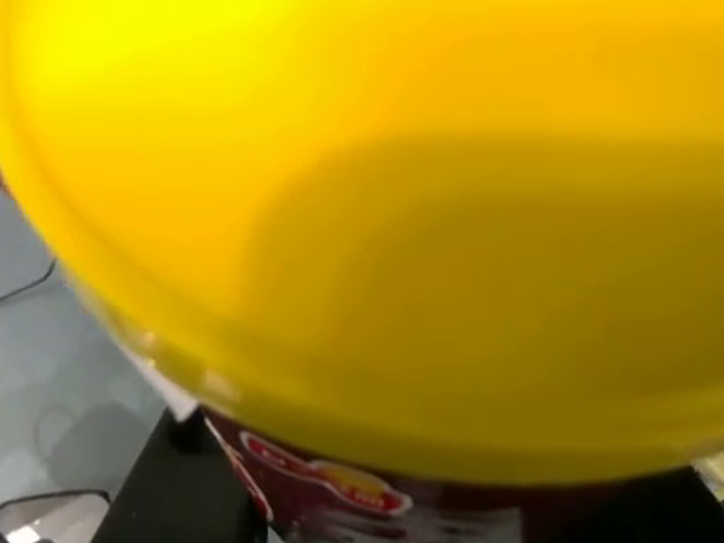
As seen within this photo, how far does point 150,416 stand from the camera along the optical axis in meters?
1.18

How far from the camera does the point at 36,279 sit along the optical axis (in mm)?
1279

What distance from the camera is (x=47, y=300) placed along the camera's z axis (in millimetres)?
1262

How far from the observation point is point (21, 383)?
1189mm

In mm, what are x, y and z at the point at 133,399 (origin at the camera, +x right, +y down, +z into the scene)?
(-453, 256, 1182)

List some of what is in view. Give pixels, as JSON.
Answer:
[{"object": "maroon chip can", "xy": [340, 499]}]

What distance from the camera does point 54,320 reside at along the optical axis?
124.4 cm

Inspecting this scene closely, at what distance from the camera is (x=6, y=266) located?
1.29 metres

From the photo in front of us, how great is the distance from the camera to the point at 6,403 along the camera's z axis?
1172 millimetres

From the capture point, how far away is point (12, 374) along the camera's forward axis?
1.20 meters
